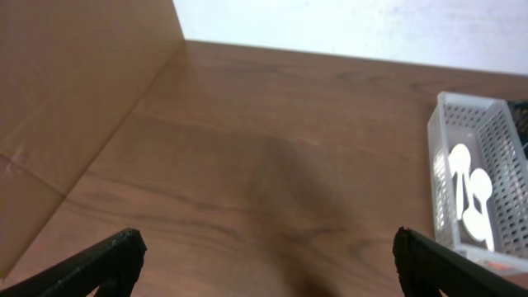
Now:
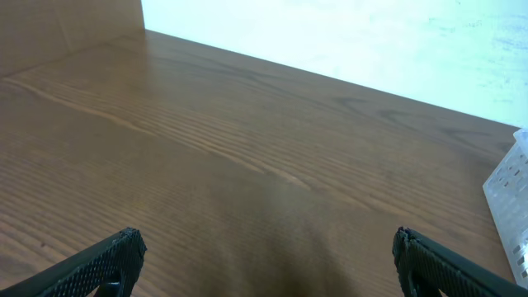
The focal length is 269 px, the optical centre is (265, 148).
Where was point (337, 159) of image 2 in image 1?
[339, 124]
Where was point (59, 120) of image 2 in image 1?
[178, 132]
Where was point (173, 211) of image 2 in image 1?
[260, 171]
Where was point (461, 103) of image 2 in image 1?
[427, 59]
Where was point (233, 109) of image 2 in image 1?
[270, 101]
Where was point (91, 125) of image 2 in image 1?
[197, 132]
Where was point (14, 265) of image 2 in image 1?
[206, 205]
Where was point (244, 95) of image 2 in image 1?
[274, 87]
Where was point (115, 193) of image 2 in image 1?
[229, 168]
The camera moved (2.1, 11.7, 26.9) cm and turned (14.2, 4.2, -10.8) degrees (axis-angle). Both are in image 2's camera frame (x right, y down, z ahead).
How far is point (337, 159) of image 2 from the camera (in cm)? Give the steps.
Same point in image 1: (339, 124)
Lens distortion: small
Corrected for the turn = (339, 124) rotated by (-14.2, -4.2, 10.8) degrees = (316, 203)
Disparity in y = 203 - 159 = 44 px
Pixels from centre = 203 - 148 = 55 px
Depth = (focal length * move down - pixels from centre * move ahead) / disparity = (269 * 11.7 - 55 * 26.9) / 44 = (3147.3 - 1479.5) / 44 = 1667.8 / 44 = 37.9 cm
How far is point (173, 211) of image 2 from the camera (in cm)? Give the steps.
Same point in image 1: (260, 171)
Lens distortion: small
Corrected for the turn = (260, 171) rotated by (-14.2, -4.2, 10.8) degrees = (228, 238)
Disparity in x = 228 - 173 = 55 px
Pixels from centre = 228 - 265 = -37 px
Depth = (focal length * move right - pixels from centre * move ahead) / disparity = (269 * 2.1 - (-37) * 26.9) / 55 = (564.9 - (-995.3)) / 55 = 1560.2 / 55 = 28.4 cm
